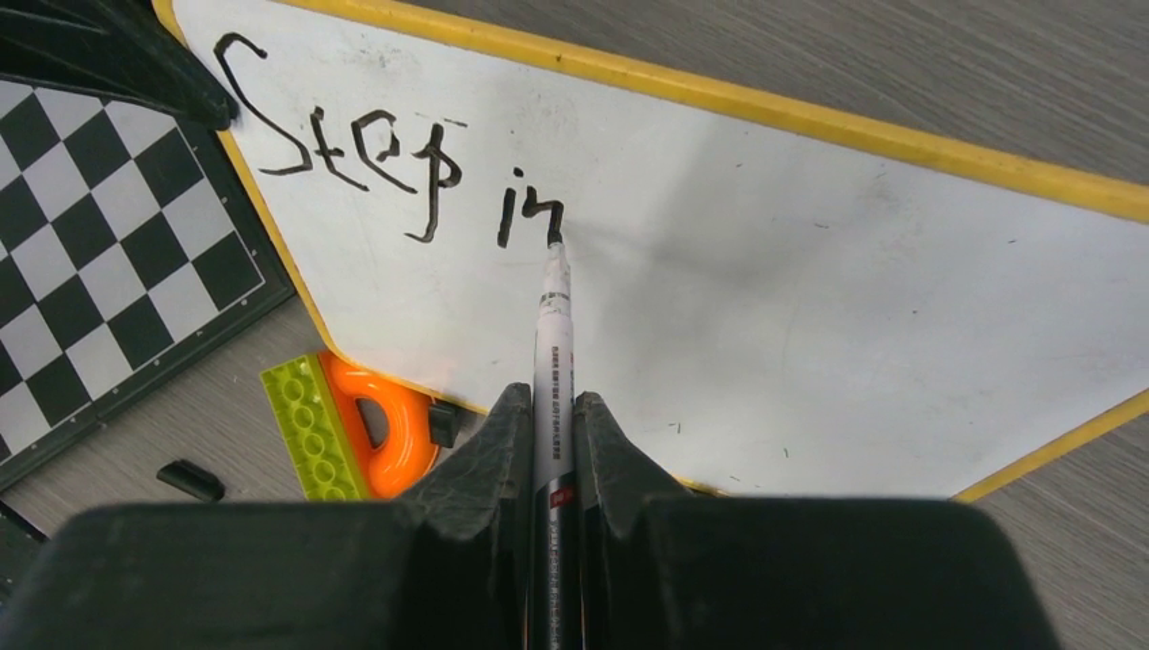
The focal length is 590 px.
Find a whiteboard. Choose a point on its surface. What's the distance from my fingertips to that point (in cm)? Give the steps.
Where the fingertips would meet: at (555, 403), depth ≈ 14.9 cm
Whiteboard: at (859, 317), depth ≈ 16.7 cm
Forward = object depth - fingertip depth = 16.7 - 14.9 = 1.8 cm
Right of the fingertips ≈ 8.7 cm
Down from the fingertips ≈ -2.2 cm
Straight-line distance = √(forward² + right² + down²) = √(1.8² + 8.7² + (-2.2)²) = 9.2 cm
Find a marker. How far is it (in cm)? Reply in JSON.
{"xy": [556, 595], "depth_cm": 9.5}
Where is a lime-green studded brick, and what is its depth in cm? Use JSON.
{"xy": [297, 389], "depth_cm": 32.6}
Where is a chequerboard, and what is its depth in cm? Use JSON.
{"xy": [137, 276], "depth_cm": 34.7}
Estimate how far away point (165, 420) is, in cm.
37.4
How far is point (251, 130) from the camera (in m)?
0.196
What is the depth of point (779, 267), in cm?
16.3
